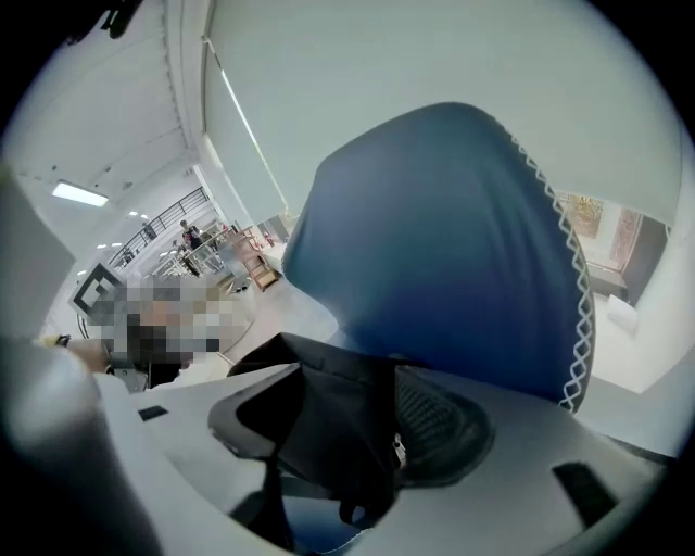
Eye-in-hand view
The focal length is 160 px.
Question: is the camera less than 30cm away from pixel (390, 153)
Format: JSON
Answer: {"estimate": true}

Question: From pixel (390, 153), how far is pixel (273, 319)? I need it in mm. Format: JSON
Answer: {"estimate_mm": 1615}

